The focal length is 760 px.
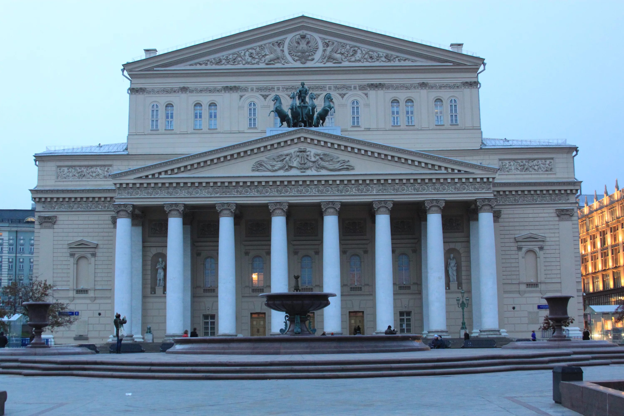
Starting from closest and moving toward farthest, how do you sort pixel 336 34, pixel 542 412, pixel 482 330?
1. pixel 542 412
2. pixel 482 330
3. pixel 336 34

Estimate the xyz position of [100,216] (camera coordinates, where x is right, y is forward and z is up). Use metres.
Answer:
(-13.23, 47.44, -0.50)

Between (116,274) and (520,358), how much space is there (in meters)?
26.4

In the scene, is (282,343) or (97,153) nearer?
(282,343)

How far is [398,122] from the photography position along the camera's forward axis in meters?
50.7

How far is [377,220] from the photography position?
4238cm

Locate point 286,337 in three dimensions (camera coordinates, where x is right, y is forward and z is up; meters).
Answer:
(-0.82, 24.20, -4.14)

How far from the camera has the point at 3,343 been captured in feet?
114

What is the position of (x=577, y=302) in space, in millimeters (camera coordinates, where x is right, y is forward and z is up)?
(16244, 46375, -5754)

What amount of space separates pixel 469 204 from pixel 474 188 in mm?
3446

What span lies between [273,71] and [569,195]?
20675 millimetres

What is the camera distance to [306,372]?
19.7 m

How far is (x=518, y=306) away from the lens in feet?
152

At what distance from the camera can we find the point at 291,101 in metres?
50.6

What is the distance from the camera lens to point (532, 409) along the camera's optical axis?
12.9 meters

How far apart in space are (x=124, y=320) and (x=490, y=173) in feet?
69.4

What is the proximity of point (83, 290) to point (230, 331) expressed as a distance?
11040 millimetres

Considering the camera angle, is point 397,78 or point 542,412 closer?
point 542,412

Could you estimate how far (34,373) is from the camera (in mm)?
21641

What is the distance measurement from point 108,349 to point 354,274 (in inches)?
625

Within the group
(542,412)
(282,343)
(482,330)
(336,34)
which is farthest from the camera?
(336,34)

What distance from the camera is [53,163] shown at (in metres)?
47.8

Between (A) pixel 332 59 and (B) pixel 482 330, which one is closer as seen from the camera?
(B) pixel 482 330
